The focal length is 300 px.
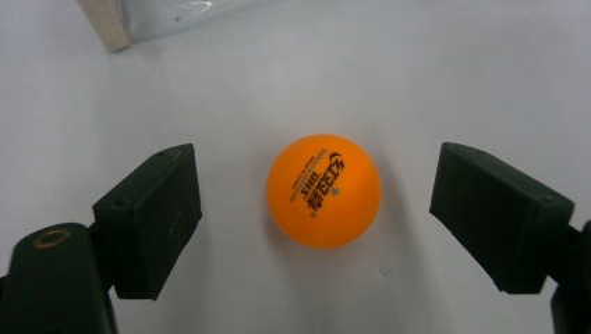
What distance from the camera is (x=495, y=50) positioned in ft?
0.459

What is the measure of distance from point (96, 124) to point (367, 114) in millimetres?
121

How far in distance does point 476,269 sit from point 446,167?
0.192 ft

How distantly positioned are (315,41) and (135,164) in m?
0.099

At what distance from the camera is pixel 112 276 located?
0.223 feet

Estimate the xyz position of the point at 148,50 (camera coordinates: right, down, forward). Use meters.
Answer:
(-0.069, -0.055, 0.143)

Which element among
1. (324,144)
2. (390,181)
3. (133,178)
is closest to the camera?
(133,178)

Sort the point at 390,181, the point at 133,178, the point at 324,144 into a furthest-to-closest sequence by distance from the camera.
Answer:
the point at 390,181 → the point at 324,144 → the point at 133,178

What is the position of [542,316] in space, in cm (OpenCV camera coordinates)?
(9.6, 5.8, 11.7)

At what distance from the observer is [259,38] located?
0.470ft

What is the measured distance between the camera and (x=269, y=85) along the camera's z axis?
13.8 cm

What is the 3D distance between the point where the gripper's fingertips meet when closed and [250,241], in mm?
38

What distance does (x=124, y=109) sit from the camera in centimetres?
13.7

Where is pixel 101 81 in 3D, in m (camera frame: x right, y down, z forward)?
(-0.090, -0.040, 0.140)

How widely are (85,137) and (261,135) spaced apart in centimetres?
7.9

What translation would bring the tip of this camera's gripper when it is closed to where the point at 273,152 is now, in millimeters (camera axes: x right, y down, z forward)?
(-18, -13, 20)

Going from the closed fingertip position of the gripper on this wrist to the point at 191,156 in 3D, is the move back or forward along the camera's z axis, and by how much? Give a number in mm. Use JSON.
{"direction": "back", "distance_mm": 20}

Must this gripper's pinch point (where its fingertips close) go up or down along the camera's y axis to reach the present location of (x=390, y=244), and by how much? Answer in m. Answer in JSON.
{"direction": "down", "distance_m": 0.025}

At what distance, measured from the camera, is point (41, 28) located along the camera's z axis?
0.478 ft

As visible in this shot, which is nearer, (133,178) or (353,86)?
(133,178)

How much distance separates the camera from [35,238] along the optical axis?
0.201ft

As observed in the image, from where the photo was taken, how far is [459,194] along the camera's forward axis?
0.281 ft

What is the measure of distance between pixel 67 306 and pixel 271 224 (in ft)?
0.271

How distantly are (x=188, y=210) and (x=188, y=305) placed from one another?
0.053m

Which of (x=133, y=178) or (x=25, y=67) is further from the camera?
(x=25, y=67)

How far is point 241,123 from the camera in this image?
13.5 centimetres
